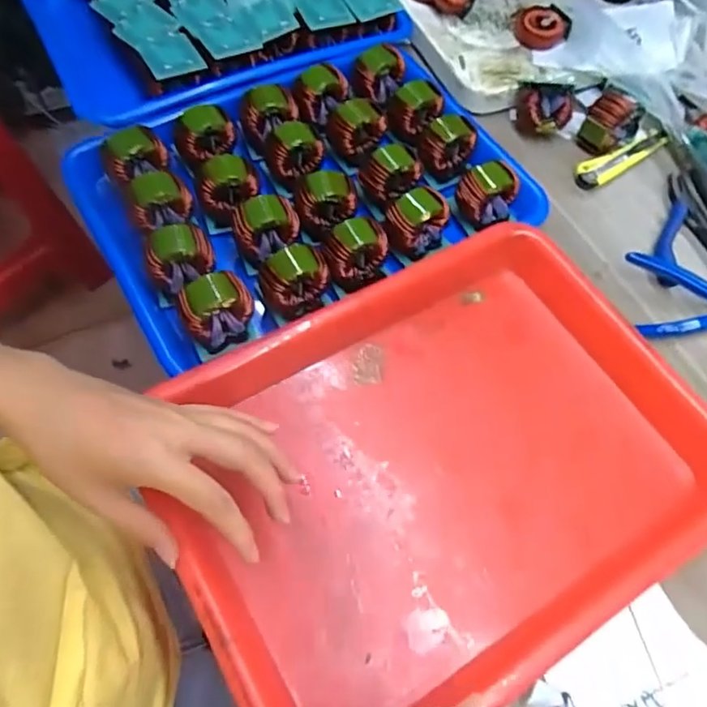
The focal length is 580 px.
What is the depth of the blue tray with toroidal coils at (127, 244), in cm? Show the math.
Edge pixels: (113, 275), (479, 123)
Actual span parallel to the image plane ≈ 31.7 cm
Span in pixels = √((479 − 113)² + (275 − 123)²) = 396 px
Depth = focal length × actual span ÷ span in pixels = 580 × 31.7 ÷ 396 = 46.4 cm
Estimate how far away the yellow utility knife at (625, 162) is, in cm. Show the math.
Edge pixels: (575, 181), (668, 139)
Actual span parallel to the image plane ≈ 9.4 cm
Span in pixels = √((668 − 575)² + (181 − 139)²) = 102 px
Depth = focal length × actual span ÷ span in pixels = 580 × 9.4 ÷ 102 = 53.5 cm
